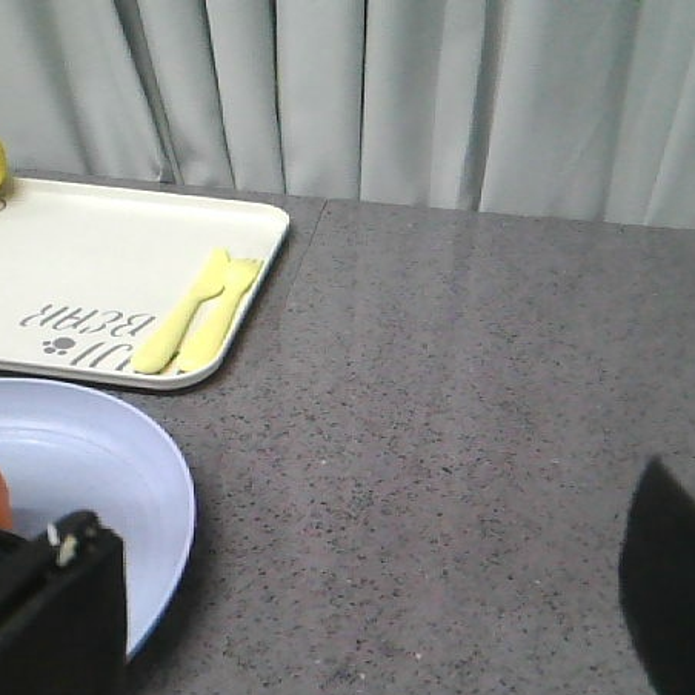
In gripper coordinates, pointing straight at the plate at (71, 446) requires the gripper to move down.
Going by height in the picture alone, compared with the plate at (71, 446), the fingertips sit lower.
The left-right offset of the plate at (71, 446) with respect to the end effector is 0.152 m left.
